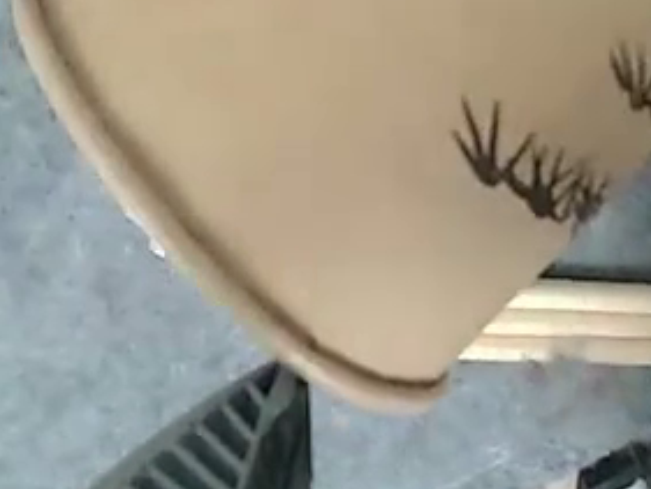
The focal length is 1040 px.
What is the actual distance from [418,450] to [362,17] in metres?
0.124

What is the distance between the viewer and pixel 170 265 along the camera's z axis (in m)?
0.190

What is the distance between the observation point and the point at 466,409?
21.0cm

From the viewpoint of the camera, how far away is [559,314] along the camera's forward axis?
0.194 meters

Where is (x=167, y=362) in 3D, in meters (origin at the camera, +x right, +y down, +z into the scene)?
(-0.030, 0.022, 0.202)

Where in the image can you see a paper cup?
(503, 5)

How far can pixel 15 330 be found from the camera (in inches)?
7.75

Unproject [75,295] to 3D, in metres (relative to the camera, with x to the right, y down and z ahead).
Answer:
(-0.045, 0.009, 0.193)

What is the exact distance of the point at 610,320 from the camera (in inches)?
7.69

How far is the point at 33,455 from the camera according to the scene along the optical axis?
212 millimetres

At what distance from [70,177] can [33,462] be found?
0.212 ft

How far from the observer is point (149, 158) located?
11.7 centimetres

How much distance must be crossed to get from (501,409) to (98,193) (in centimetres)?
9.0

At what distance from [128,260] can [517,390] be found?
80mm

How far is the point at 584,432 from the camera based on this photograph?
0.702 feet
